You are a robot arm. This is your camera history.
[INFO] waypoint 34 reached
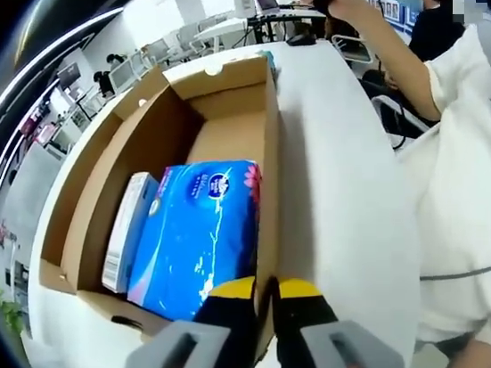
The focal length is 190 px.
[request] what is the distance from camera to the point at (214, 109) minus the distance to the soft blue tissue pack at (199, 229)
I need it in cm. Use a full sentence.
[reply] Relative to the camera, the point at (214, 109) is deeper than the soft blue tissue pack at (199, 229) by 15.7 centimetres.
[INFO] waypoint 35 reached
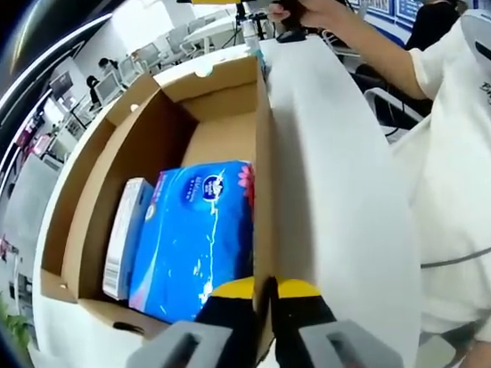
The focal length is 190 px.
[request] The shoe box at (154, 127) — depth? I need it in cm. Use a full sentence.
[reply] From the viewpoint of this photo, the shoe box at (154, 127) is 23.2 centimetres away.
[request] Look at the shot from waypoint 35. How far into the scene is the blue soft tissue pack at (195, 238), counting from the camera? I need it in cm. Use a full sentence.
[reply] Looking through the camera, the blue soft tissue pack at (195, 238) is about 12.3 centimetres away.
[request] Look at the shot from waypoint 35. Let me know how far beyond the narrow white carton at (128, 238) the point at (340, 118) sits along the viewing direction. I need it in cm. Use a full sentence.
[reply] The depth of the point at (340, 118) exceeds that of the narrow white carton at (128, 238) by 9.2 centimetres.
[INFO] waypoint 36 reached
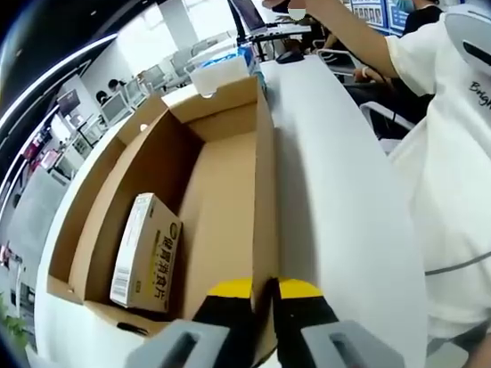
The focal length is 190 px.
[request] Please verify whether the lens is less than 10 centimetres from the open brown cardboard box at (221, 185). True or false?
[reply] False.
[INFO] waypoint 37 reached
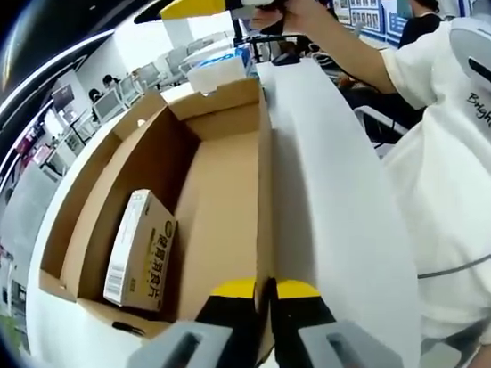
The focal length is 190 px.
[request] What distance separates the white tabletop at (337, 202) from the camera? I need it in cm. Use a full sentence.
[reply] The picture puts the white tabletop at (337, 202) at a depth of 18.8 centimetres.
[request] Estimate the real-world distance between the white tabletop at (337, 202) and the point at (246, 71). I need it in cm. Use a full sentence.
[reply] In the real scene, the white tabletop at (337, 202) and the point at (246, 71) are separated by 25.8 centimetres, point to point.
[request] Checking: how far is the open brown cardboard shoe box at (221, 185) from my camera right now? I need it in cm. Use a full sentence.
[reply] Looking through the camera, the open brown cardboard shoe box at (221, 185) is about 24.3 centimetres away.
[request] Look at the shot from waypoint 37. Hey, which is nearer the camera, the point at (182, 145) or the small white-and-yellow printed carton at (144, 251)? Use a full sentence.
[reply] Between the point at (182, 145) and the small white-and-yellow printed carton at (144, 251), the one more in the foreground is the small white-and-yellow printed carton at (144, 251).
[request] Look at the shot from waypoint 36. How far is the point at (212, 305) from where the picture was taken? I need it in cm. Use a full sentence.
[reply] Looking through the camera, the point at (212, 305) is about 7.3 centimetres away.
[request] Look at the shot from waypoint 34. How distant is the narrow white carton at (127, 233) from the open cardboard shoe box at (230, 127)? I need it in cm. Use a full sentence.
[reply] The direct distance between the open cardboard shoe box at (230, 127) and the narrow white carton at (127, 233) works out to 20.4 centimetres.
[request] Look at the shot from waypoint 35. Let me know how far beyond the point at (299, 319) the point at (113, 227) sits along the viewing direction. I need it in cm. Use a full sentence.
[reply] Subtracting the depth of the point at (299, 319) from that of the point at (113, 227) gives 8.8 centimetres.
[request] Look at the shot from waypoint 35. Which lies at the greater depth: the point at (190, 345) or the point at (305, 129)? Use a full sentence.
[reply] Given the point at (190, 345) and the point at (305, 129), the farther one from the lens is the point at (305, 129).
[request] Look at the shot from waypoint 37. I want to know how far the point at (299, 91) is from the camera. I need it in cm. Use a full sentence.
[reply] The point at (299, 91) has a depth from the camera of 38.3 centimetres.
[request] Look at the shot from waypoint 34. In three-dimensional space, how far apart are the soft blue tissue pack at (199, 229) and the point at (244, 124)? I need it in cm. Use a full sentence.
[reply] The soft blue tissue pack at (199, 229) and the point at (244, 124) sit about 19.0 centimetres from each other.
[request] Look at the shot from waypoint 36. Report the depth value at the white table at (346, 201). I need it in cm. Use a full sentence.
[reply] The estimated depth of the white table at (346, 201) from the camera is 18.1 centimetres.
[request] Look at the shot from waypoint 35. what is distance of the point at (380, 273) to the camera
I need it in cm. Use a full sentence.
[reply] From the lens, the point at (380, 273) is about 12.2 centimetres away.
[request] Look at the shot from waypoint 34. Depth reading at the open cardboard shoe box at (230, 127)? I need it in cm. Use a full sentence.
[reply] Seen from the camera, the open cardboard shoe box at (230, 127) lies at a depth of 27.4 centimetres.
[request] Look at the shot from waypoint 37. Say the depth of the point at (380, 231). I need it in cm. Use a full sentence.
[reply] Along the camera's viewing axis, the point at (380, 231) is 15.2 centimetres out.
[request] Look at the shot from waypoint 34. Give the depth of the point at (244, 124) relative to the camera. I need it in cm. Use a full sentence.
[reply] From the lens, the point at (244, 124) is about 27.0 centimetres away.
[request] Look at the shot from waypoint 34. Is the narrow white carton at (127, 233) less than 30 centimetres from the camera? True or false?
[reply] True.
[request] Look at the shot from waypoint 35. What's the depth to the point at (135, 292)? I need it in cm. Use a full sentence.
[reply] Along the camera's viewing axis, the point at (135, 292) is 11.4 centimetres out.
